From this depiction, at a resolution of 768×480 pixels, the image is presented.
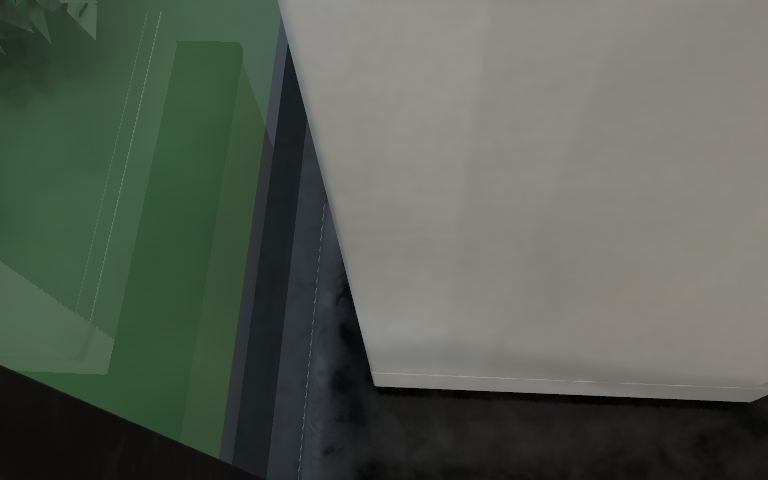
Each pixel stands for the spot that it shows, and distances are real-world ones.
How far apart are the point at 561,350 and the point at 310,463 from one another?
0.39 meters

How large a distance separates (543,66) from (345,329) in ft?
2.38

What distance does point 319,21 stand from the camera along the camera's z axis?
0.27m

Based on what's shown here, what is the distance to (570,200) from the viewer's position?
40.2 cm

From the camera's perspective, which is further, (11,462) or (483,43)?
(11,462)

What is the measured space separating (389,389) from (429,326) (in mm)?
320

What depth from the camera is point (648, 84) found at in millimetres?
300

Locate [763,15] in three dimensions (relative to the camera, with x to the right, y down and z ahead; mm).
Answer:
(142, -84, 259)

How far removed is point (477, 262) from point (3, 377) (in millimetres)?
304

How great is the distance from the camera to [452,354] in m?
0.74

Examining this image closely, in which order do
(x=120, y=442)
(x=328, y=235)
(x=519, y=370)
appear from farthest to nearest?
1. (x=328, y=235)
2. (x=519, y=370)
3. (x=120, y=442)

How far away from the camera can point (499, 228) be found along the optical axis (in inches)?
17.43

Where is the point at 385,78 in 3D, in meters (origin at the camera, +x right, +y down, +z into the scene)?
(0.001, -0.071, 0.305)

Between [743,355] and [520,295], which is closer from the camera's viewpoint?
[520,295]

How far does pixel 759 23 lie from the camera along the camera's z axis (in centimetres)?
26.3

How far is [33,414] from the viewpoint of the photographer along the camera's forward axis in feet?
1.16

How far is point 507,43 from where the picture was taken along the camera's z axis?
0.919 feet

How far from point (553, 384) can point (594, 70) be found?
62.0 centimetres

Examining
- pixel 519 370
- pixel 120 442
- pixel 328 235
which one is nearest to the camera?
pixel 120 442

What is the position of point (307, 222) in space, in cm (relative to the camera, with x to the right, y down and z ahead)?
(-14.3, -3.3, 129.4)

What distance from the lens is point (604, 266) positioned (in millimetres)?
492

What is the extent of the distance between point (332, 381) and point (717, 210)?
0.64 metres

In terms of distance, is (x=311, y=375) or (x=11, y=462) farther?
(x=311, y=375)
